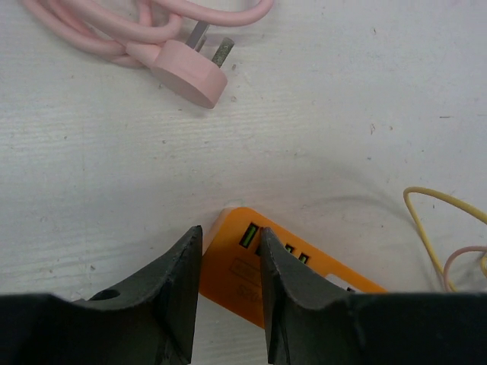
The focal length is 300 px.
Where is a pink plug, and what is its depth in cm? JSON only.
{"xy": [195, 76], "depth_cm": 13.6}
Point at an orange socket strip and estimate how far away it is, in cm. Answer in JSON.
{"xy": [230, 265], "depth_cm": 14.5}
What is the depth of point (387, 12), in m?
0.20
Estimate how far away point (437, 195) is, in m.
0.22
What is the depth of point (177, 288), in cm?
9.0
